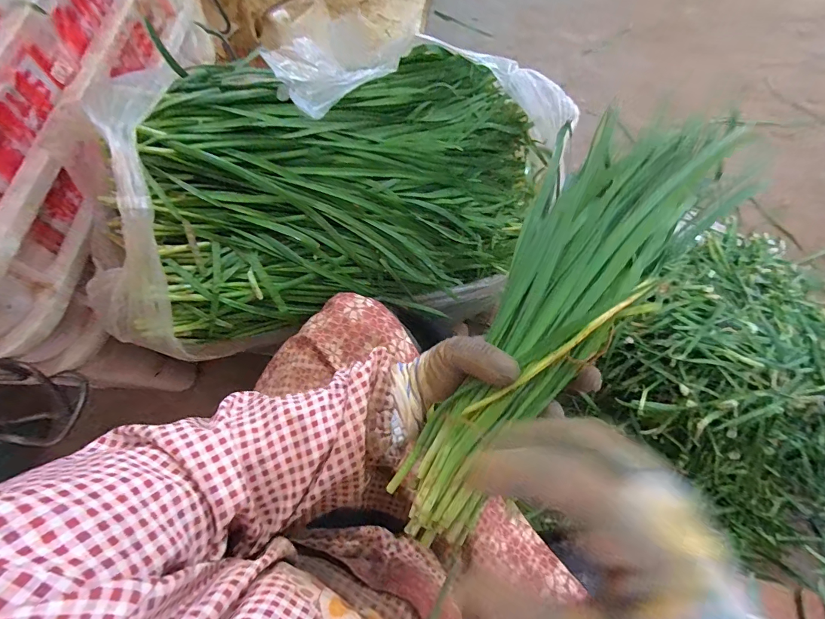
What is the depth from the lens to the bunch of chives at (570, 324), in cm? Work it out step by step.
Opposite edges: (734, 122), (404, 531)
True span across the view ≈ 40.0 cm
Span in the image = √((734 − 404)² + (531 − 122)²) = 526 px
Focal length ≈ 400 px
Distance from the camera = focal length × true span ÷ span in the image = 400 × 40.0 ÷ 526 = 30.4 cm
